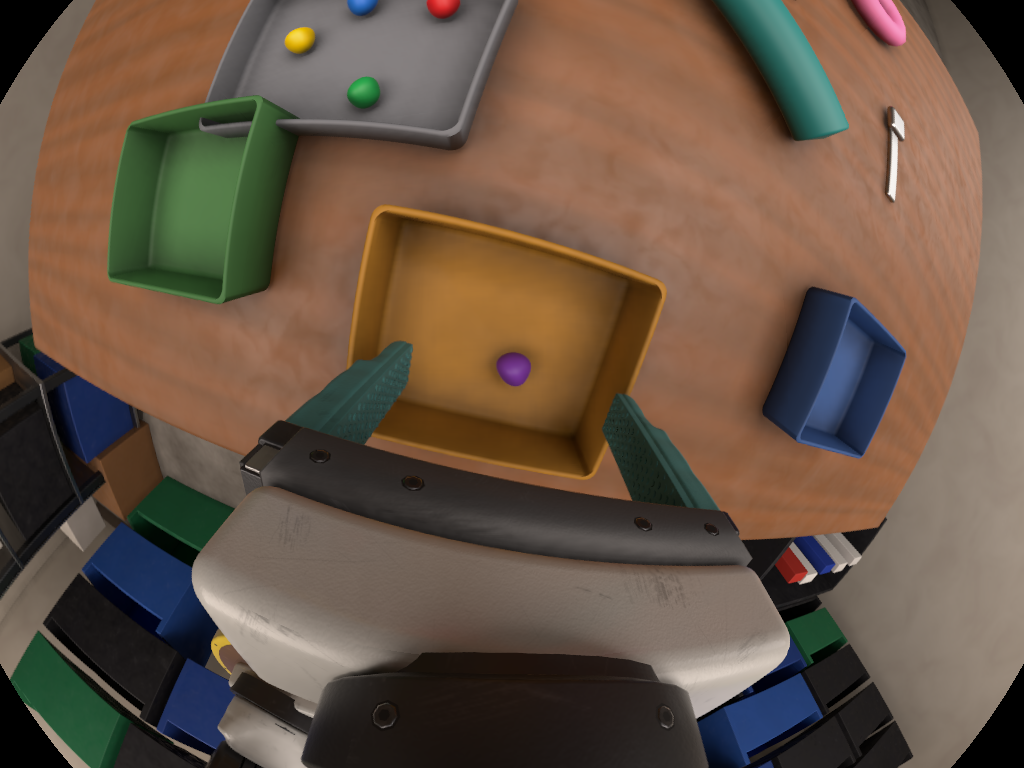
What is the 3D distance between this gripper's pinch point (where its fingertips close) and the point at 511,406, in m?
0.065

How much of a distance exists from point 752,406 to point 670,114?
252mm

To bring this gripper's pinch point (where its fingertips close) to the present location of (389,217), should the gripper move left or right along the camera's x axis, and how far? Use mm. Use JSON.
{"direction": "left", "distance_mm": 66}

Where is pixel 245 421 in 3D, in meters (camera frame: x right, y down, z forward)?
(-0.235, 0.033, 0.247)

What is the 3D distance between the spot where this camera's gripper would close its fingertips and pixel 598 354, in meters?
0.083

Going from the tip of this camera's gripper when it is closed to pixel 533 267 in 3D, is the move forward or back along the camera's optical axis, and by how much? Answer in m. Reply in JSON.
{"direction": "forward", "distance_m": 0.028}

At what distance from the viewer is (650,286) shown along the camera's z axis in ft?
0.603

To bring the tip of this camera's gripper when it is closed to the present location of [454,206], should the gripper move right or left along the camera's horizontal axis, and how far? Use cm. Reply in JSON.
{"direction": "left", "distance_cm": 3.6}

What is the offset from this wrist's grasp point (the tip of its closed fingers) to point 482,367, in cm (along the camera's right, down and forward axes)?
(-2.0, -1.4, 5.1)

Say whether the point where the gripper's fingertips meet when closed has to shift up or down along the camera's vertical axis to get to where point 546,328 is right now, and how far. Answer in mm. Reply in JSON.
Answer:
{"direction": "up", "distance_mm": 39}

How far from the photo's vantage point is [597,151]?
0.622 feet

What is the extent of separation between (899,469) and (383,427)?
0.832 meters

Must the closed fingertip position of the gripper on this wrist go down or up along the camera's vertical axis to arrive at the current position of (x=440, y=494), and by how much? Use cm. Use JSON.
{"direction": "down", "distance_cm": 1.9}

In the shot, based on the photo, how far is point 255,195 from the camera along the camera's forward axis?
152 millimetres

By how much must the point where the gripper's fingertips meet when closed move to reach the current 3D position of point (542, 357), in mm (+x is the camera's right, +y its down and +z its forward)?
(21, -20, 51)

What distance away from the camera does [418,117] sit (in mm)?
172

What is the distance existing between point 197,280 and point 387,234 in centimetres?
16.5

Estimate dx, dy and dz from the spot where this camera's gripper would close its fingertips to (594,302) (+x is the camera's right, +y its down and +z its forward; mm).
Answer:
(55, -56, 38)

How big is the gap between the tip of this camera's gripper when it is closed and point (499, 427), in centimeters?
6.6

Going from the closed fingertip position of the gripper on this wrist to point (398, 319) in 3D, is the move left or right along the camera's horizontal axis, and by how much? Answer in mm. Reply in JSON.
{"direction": "left", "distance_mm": 75}
